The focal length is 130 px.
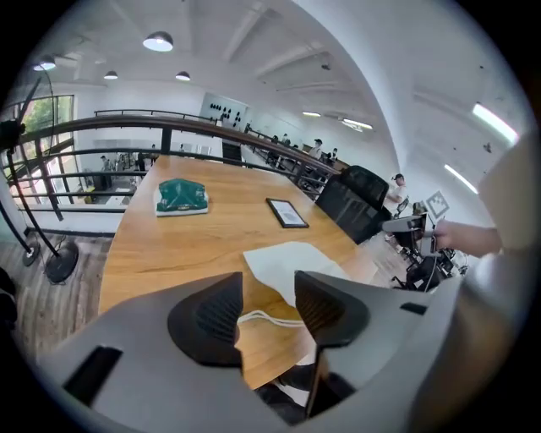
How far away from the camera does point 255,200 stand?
0.60 m

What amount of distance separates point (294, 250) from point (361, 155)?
5946 millimetres

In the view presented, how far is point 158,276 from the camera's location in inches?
7.95

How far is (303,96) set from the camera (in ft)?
14.23

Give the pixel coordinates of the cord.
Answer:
(271,320)

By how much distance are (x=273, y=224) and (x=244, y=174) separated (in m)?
0.47

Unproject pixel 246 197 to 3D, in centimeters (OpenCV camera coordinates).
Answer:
(-10.5, -6.9, 59.5)

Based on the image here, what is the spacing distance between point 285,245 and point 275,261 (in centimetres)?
7.4

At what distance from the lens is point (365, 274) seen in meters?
0.46

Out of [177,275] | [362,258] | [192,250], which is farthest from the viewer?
[362,258]

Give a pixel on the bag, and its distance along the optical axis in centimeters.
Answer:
[287,262], 35.4 centimeters

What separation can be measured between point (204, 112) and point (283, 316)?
707.8cm

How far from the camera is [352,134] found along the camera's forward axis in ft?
14.37

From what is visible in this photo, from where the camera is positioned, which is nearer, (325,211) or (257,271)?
(257,271)

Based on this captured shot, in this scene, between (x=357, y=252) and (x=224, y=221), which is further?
(x=357, y=252)

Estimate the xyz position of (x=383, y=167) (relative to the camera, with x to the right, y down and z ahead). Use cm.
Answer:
(436.7, -168.1, 373.8)

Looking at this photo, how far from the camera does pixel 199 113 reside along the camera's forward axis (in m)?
4.37

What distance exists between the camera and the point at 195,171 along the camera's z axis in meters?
0.61

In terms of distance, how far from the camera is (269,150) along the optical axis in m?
1.06
